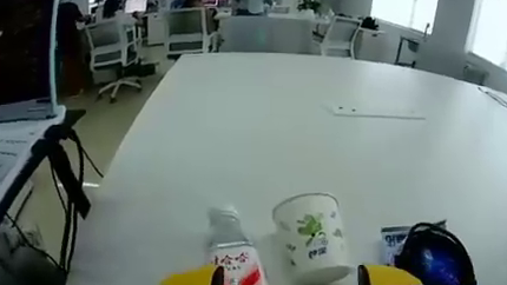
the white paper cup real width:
0.059 m.
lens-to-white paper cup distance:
0.229 m.
